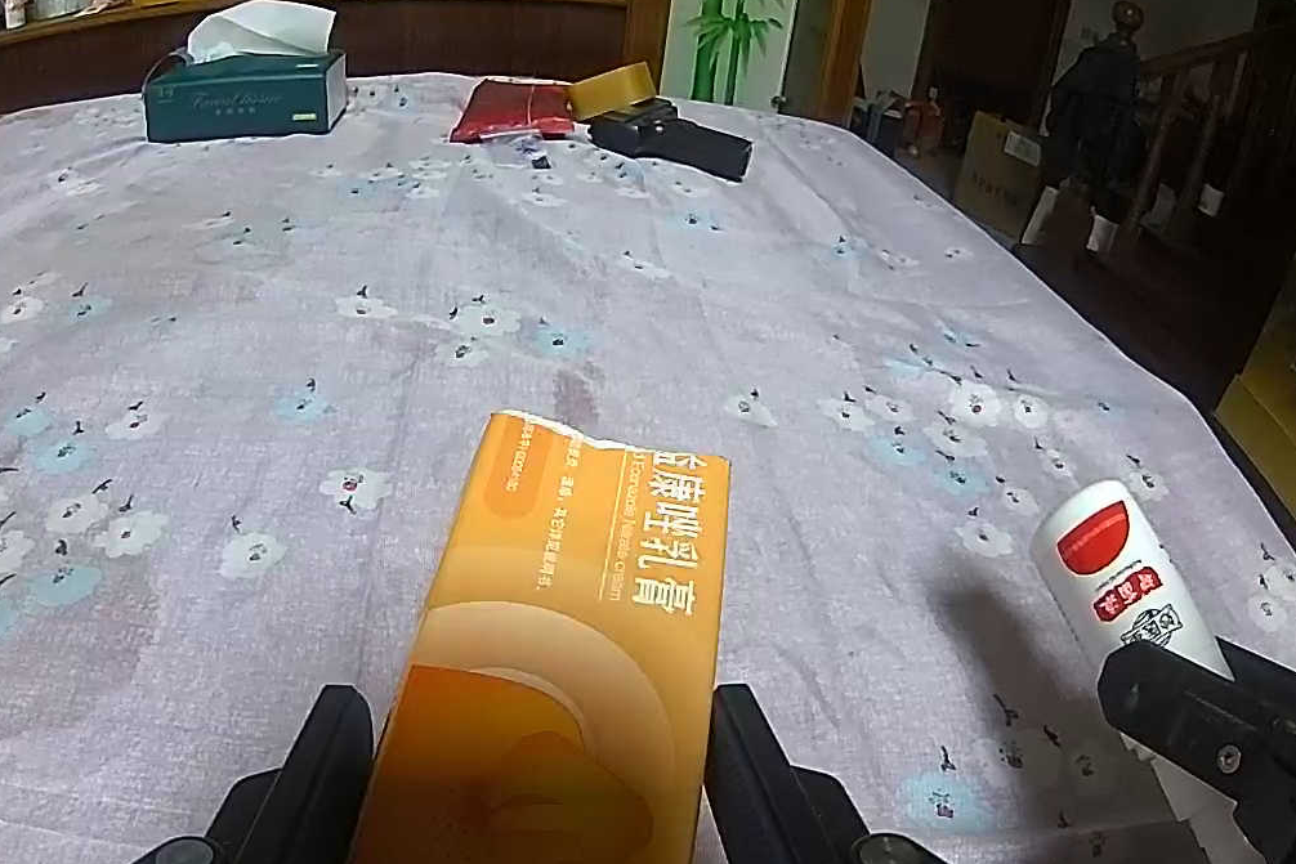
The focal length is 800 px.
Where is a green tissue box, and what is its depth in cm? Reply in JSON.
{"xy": [247, 94], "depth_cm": 49.3}
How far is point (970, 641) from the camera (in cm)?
19.5
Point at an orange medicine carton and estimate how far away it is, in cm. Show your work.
Pixel: (544, 699)
Opposite edges: (398, 687), (706, 755)
Size in pixels = √((706 - 398)² + (755 - 687)²) = 315 px
Actual size ≈ 4.5 cm
Depth = focal length × actual size / size in pixels = 800 × 4.5 / 315 = 11.4 cm
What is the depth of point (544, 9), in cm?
79.0
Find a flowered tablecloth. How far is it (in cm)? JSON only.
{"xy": [93, 365], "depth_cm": 27.1}
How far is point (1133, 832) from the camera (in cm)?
14.4
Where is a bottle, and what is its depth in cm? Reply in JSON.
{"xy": [1124, 583], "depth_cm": 13.6}
